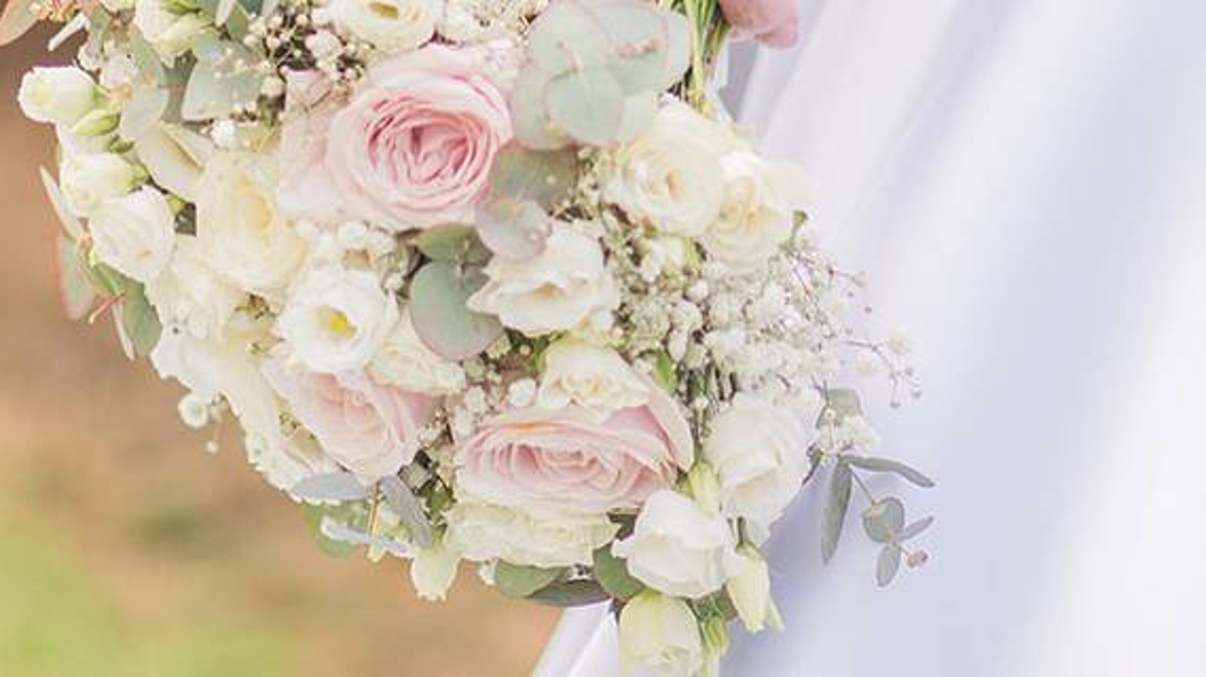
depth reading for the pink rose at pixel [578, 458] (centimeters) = 115.6
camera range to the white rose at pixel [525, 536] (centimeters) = 117.3
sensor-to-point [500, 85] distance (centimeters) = 114.9
